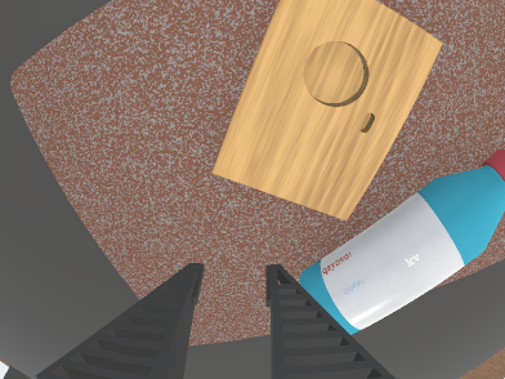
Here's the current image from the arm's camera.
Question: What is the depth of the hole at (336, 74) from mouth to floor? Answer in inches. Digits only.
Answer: 0.3

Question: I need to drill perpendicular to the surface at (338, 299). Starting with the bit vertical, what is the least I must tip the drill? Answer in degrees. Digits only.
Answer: 44

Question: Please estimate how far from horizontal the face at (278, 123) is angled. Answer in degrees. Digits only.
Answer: 0

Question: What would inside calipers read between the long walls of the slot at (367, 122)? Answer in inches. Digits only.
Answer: 0.2

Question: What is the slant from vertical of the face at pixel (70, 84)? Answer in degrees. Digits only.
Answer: 90

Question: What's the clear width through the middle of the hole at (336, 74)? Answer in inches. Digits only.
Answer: 1.2

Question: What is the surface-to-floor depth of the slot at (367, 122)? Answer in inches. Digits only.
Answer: 0.2

